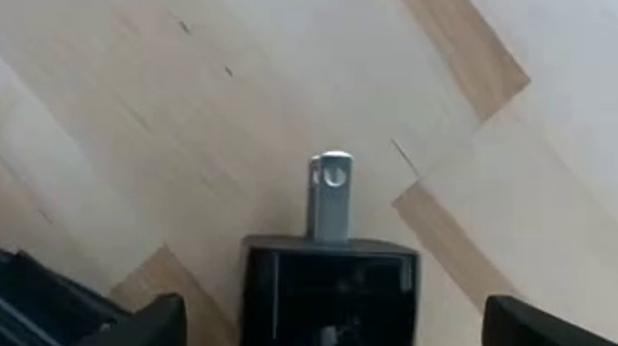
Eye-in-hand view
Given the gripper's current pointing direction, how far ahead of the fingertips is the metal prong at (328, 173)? 0.7 cm
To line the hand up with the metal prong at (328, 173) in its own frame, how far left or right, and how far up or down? 0.2 cm to the left; 2.7 cm up
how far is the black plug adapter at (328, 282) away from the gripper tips 1.4 cm
